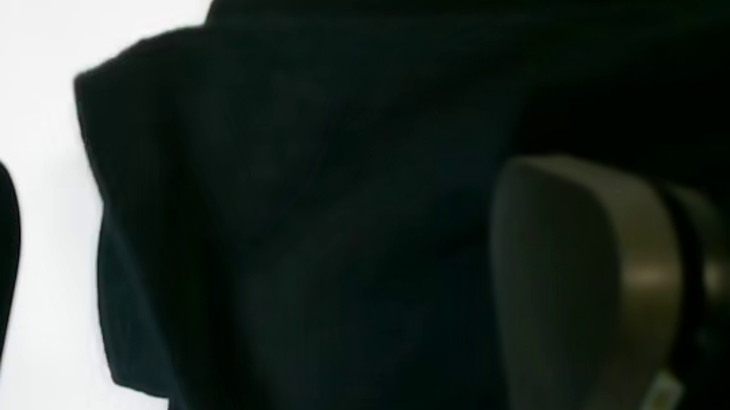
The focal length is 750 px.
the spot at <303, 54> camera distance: 15 centimetres.
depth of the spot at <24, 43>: 22 centimetres.
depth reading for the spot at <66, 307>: 21 centimetres.
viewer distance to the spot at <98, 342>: 20 centimetres.
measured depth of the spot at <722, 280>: 7 centimetres.
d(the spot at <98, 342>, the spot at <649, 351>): 17 centimetres.
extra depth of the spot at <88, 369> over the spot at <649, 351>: 13 centimetres.
